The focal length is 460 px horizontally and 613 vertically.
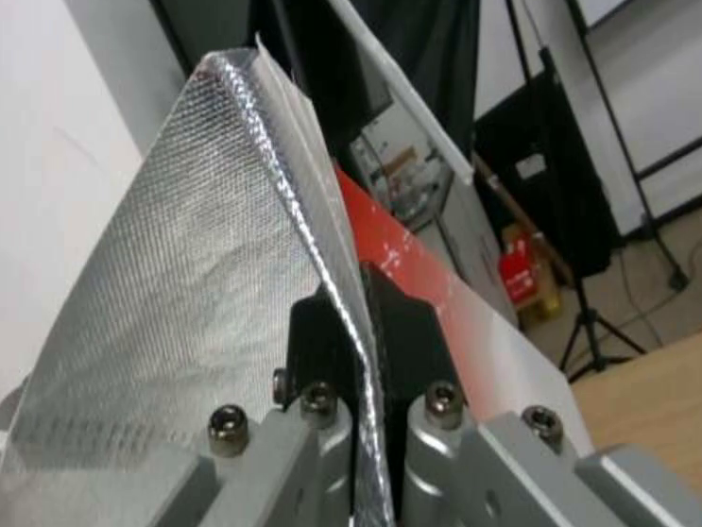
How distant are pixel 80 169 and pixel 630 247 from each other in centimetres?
261.9

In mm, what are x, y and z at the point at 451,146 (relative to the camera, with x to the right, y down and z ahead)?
(231, -204, 1093)

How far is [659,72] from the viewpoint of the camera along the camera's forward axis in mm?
2331

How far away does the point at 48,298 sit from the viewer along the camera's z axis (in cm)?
89.5

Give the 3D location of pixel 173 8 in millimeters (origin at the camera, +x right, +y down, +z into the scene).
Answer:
(-332, -356, 827)

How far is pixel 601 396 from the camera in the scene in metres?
0.623

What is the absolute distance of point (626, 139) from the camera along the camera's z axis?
2.431 metres

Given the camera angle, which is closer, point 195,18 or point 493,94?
point 195,18

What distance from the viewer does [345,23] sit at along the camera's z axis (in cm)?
105.1

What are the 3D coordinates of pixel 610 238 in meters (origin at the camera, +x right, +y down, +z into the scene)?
(1.331, -0.095, 2.448)

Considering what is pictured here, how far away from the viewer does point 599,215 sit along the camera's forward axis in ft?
7.990

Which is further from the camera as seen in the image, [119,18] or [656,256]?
[656,256]

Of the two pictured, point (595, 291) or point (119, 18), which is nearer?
point (119, 18)

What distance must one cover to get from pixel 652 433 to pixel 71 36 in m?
0.986

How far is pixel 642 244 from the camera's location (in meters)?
2.504

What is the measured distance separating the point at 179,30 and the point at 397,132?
71.72 inches

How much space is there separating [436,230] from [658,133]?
4.813ft

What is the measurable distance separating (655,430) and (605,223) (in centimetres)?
215.0

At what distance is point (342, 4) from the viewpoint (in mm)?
1030

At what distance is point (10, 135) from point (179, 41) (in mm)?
366

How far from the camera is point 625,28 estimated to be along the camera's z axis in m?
2.315
